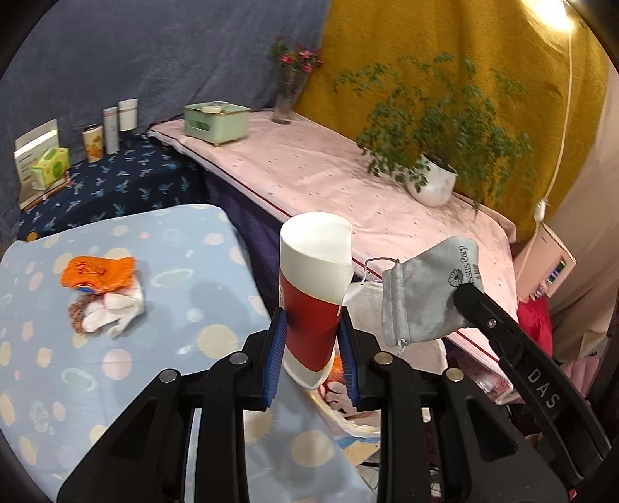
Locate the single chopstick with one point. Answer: Single chopstick not found
